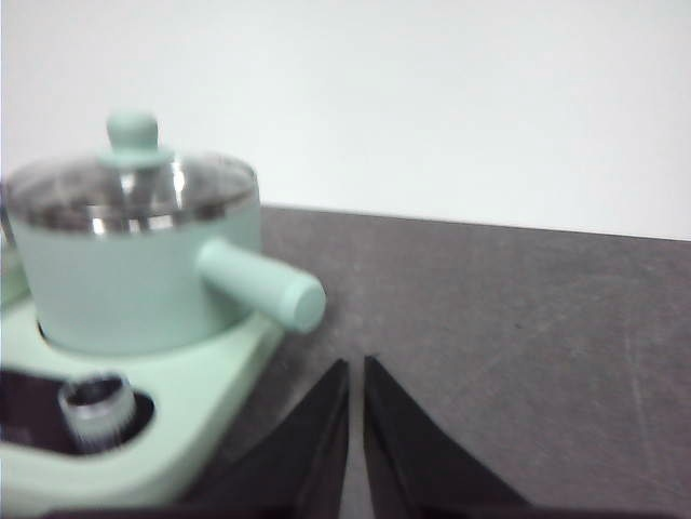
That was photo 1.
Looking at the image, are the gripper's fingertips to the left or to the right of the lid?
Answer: Right.
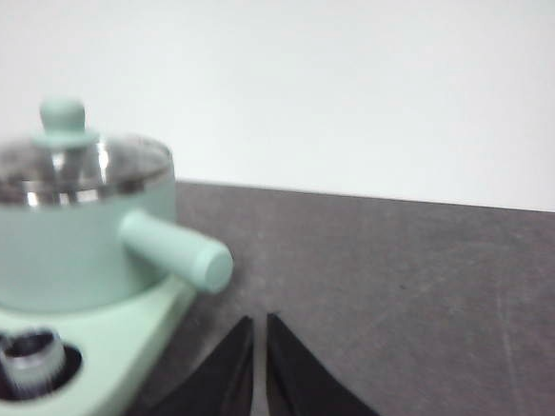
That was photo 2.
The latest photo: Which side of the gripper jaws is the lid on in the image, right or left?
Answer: Left.
